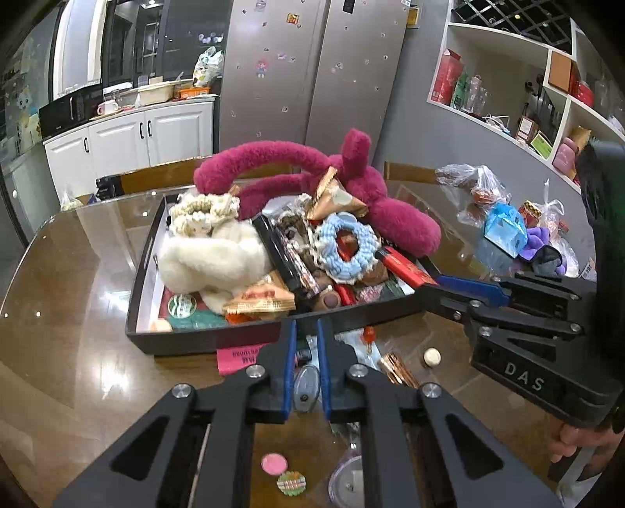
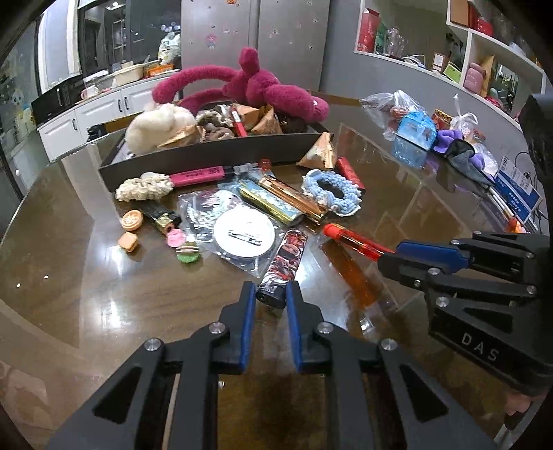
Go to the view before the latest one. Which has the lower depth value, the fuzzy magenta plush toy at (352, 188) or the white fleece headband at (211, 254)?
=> white fleece headband
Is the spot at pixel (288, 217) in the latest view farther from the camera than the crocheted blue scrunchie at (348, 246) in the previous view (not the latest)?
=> no
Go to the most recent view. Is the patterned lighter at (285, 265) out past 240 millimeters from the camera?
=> no
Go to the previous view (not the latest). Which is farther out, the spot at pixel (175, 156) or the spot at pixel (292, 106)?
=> spot at pixel (175, 156)
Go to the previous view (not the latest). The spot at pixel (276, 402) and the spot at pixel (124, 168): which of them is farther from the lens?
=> spot at pixel (124, 168)
